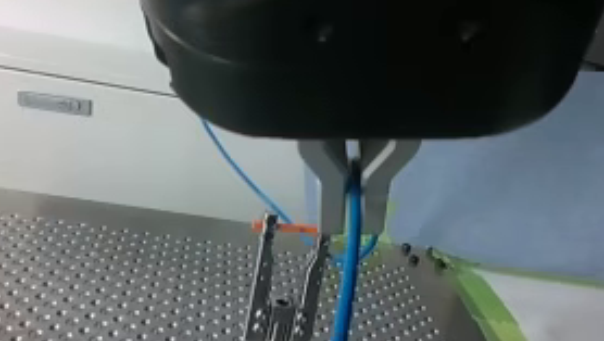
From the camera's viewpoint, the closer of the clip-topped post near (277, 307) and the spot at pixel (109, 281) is the clip-topped post near (277, 307).
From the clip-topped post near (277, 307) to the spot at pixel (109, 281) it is 283 mm.
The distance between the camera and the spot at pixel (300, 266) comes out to 637 mm.
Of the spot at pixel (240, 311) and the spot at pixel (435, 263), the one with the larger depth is the spot at pixel (435, 263).
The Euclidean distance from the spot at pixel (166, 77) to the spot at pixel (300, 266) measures 644 mm.
